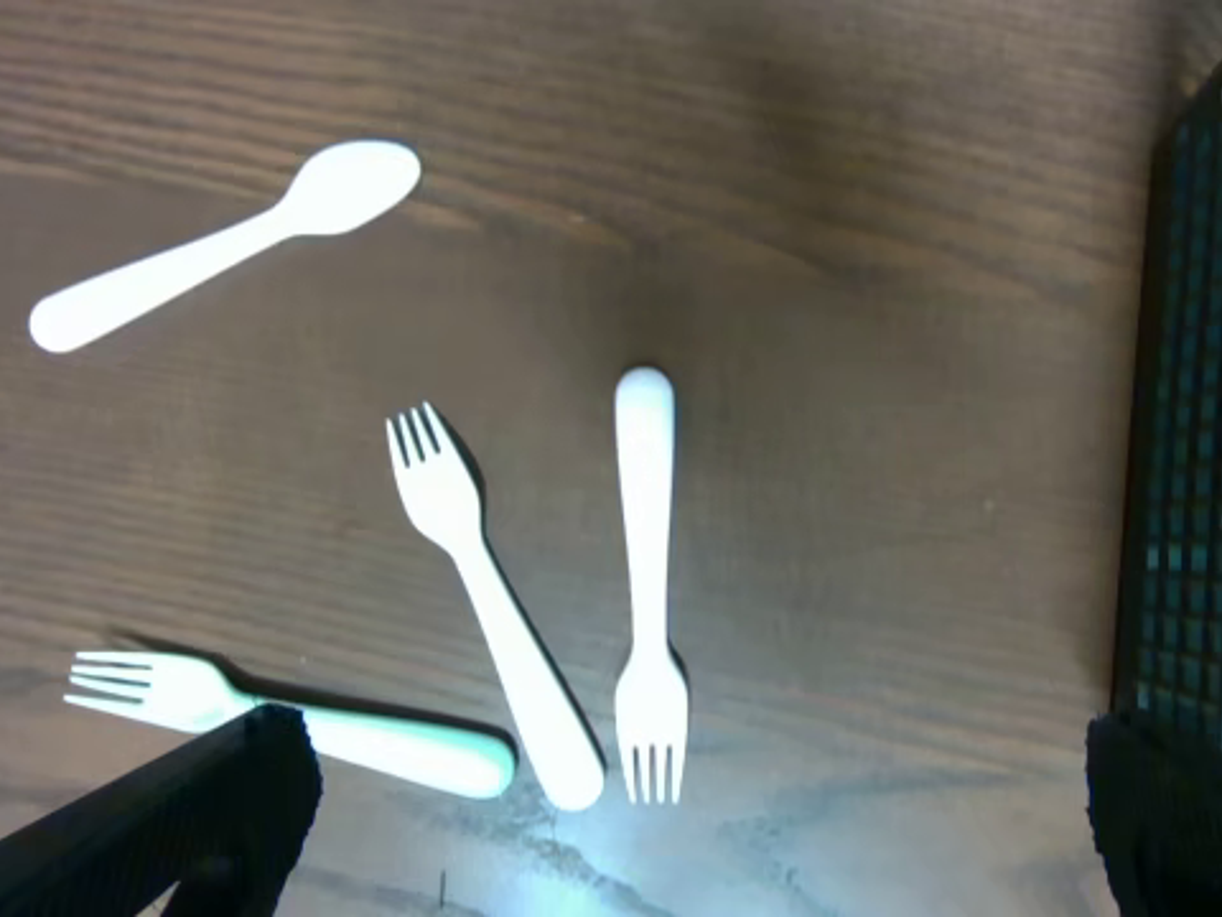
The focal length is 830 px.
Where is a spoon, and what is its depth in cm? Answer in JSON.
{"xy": [357, 177], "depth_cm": 32.3}
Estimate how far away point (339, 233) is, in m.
0.322
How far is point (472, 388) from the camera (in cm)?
31.7
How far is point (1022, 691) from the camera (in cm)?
30.8
